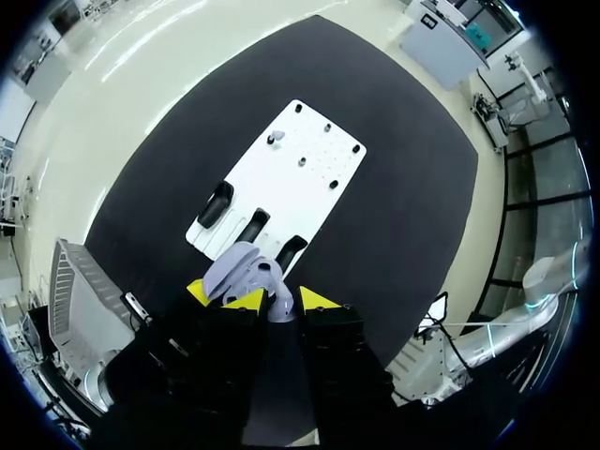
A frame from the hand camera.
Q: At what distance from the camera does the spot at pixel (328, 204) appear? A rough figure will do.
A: 12 inches.
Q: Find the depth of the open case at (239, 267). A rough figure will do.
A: 5 inches.
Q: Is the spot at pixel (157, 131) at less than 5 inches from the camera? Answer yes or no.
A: No.
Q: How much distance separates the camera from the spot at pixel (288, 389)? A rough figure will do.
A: 10 inches.
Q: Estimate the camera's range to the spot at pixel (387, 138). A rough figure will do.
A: 13 inches.
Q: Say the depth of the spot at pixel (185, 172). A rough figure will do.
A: 11 inches.
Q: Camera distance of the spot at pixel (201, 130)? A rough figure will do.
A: 11 inches.
